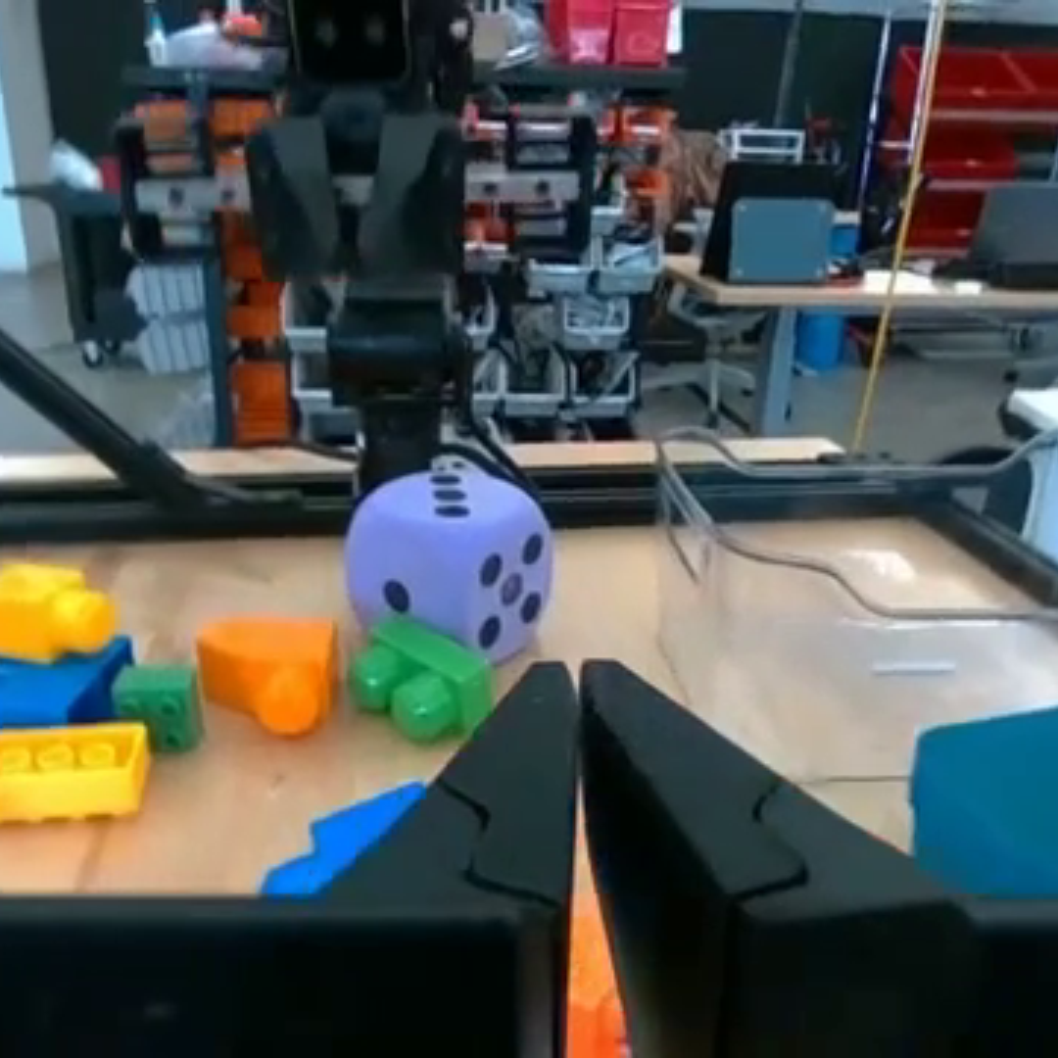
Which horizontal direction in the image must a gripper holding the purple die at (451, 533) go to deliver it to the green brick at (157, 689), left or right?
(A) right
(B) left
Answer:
(B) left
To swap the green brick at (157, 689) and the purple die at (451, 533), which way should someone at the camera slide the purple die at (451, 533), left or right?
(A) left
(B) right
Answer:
(A) left
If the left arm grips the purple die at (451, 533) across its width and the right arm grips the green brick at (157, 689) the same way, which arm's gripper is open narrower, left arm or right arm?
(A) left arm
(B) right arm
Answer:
(B) right arm
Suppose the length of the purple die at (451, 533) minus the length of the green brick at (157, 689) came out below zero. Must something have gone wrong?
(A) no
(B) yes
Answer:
(B) yes
